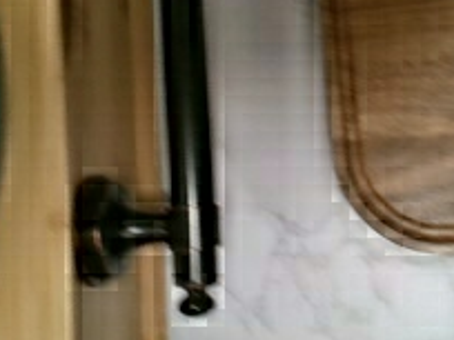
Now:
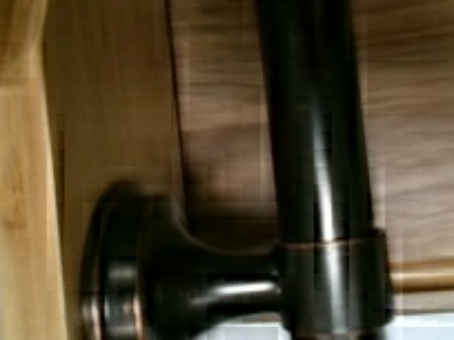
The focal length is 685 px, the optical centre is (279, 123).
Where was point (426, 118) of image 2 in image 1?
out of view
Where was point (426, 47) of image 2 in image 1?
out of view
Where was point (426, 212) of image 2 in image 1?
out of view
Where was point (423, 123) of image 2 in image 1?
out of view
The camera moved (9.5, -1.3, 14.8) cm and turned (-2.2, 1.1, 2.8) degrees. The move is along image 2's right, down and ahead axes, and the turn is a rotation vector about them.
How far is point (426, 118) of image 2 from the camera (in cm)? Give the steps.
Match in image 1: out of view, so can't triangulate
Estimated depth ≈ 21.6 cm
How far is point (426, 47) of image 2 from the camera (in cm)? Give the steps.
Match in image 1: out of view, so can't triangulate
Estimated depth ≈ 21.7 cm
